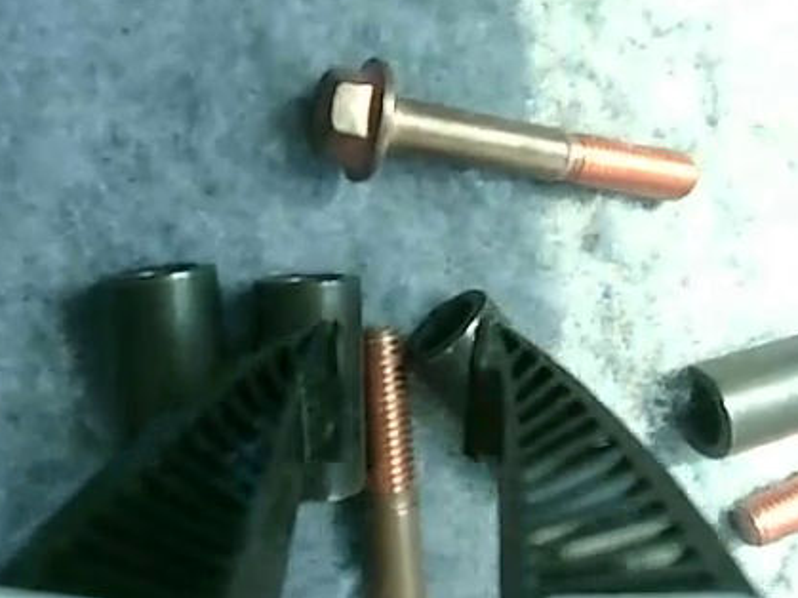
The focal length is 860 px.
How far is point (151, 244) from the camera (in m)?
0.138
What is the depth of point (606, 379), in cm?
16.3
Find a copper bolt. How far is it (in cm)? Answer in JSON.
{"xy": [383, 484], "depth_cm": 14.2}
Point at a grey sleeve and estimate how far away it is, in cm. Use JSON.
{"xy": [774, 389], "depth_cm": 15.8}
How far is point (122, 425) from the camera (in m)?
0.129
